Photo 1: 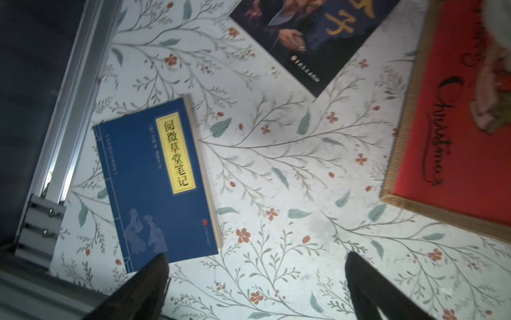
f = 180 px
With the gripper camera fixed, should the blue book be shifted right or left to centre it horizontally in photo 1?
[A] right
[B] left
A
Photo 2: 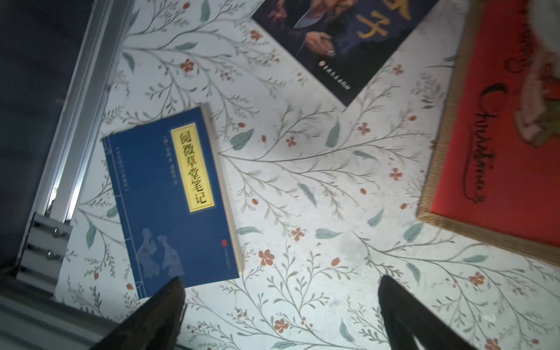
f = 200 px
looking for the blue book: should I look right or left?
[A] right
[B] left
B
